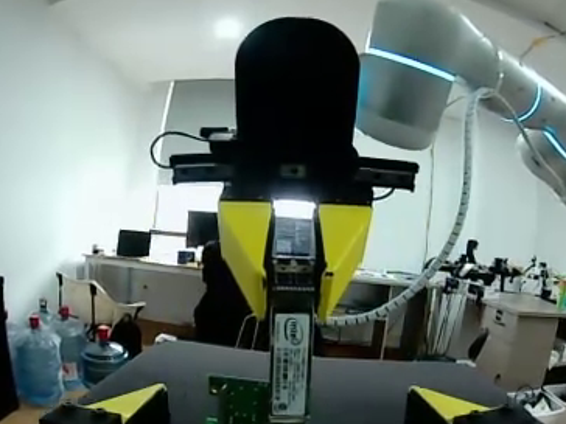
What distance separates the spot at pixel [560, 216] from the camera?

I'd say 248 cm.

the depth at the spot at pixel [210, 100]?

It's roughly 322 cm from the lens.

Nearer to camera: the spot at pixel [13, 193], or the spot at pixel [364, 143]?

Looks like the spot at pixel [13, 193].

